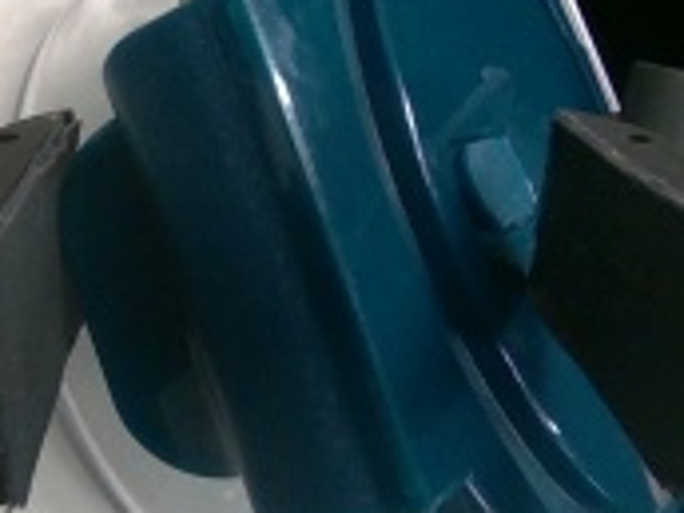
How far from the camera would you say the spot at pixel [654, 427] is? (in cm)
9.4 cm.
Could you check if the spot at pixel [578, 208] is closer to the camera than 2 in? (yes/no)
No.
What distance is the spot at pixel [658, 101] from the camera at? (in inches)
6.8 in.
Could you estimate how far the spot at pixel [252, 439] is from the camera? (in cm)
9.0 cm.
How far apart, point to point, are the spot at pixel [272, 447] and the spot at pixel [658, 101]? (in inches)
4.6 in.
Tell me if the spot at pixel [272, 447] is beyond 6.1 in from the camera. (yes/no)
No.
